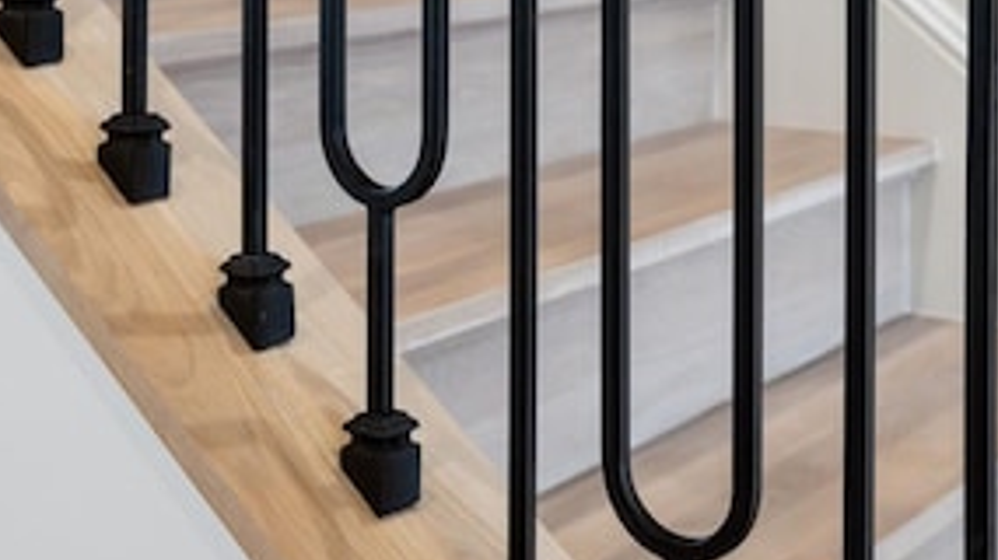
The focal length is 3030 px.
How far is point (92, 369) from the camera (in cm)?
191.4
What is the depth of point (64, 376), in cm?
192.6
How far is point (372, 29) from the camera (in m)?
2.445
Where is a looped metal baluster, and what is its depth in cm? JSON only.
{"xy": [383, 425], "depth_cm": 186.8}
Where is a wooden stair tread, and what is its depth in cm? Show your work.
Position in the image: (569, 215)
Opposite edges: (337, 271), (919, 145)
Span in pixels = √((919 - 337)² + (271 - 145)²) = 595 px
Physical span ≈ 47.5 cm
Distance = focal length × physical span / span in pixels = 3030 × 47.5 / 595 = 241.9 cm
